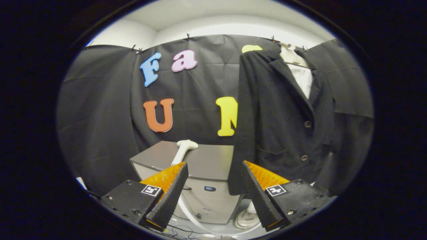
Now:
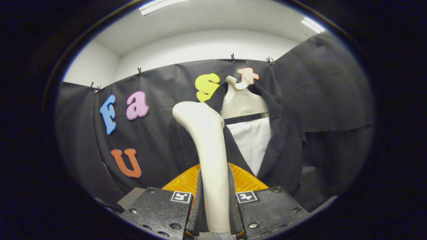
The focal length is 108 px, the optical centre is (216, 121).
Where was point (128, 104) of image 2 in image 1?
[174, 59]
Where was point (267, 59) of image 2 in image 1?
[302, 46]
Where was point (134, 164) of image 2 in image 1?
[168, 116]
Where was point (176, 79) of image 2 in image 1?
[224, 44]
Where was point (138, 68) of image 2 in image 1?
[187, 34]
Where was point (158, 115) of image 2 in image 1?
[206, 68]
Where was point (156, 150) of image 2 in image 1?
[198, 100]
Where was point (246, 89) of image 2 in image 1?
[292, 51]
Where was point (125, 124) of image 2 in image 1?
[168, 76]
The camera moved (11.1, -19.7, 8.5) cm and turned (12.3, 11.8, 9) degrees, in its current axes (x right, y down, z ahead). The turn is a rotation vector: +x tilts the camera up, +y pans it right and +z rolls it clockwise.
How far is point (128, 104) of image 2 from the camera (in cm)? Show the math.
In image 1: (174, 59)
Lens distortion: too large to triangulate
Depth by eye ≈ 56.5 cm
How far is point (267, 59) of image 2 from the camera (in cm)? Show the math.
In image 1: (302, 46)
Lens distortion: too large to triangulate
Depth by eye ≈ 85.2 cm
